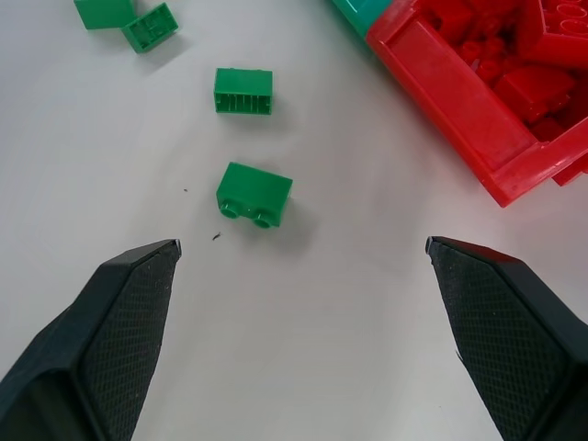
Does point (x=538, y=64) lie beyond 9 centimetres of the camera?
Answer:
yes
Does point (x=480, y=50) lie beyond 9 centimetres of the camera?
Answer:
yes
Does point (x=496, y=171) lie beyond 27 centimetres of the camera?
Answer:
no
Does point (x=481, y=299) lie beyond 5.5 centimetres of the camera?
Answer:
yes
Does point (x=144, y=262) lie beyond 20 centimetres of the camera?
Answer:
no
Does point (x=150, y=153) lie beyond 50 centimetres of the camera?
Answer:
no
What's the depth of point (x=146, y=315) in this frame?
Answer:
7.9 centimetres
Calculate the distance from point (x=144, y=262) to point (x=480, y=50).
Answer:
20.2 centimetres
